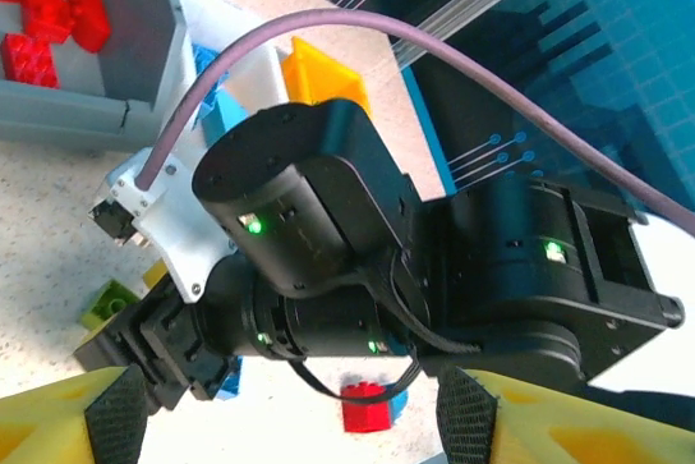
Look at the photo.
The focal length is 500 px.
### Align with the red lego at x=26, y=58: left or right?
left

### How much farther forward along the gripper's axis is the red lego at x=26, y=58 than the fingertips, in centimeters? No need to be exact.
31

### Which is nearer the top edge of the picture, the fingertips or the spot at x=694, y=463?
the fingertips

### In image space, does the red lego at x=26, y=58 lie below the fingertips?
no

